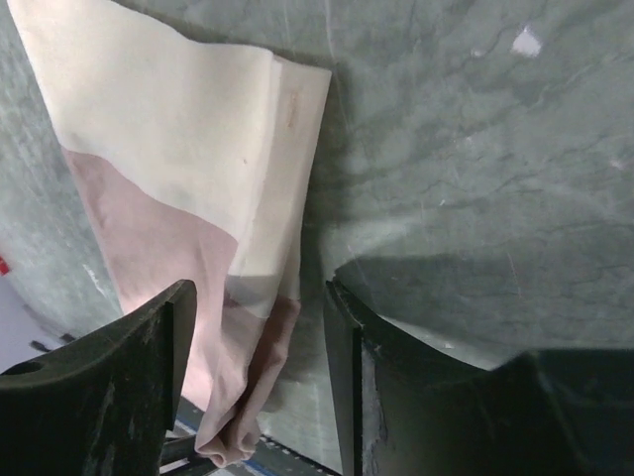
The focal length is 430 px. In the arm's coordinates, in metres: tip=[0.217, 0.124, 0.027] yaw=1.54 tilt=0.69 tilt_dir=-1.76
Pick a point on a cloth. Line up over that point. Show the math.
Cloth: pixel (186, 118)
Going straight down, the gripper lands at: (260, 290)
Offset right in the picture ~ -0.043 m
Offset up in the picture ~ 0.046 m
Picture right, in the arm's axes = (cos(yaw), sin(yaw)) = (cos(1.54), sin(1.54)) = (0.031, 1.000)
Picture up, in the arm's axes = (-sin(yaw), cos(yaw)) = (-1.000, 0.031)
Move = offset right * picture right + offset up * picture up = -0.043 * (0.031, 1.000) + 0.046 * (-1.000, 0.031) = (-0.047, -0.042) m
Goal = tip + move = (0.217, 0.124) + (-0.047, -0.042) = (0.170, 0.082) m
Length of the move = sqrt((-0.047)**2 + (-0.042)**2) = 0.063 m
Lined up already (within 0.02 m)? 0.063 >= 0.02, so no
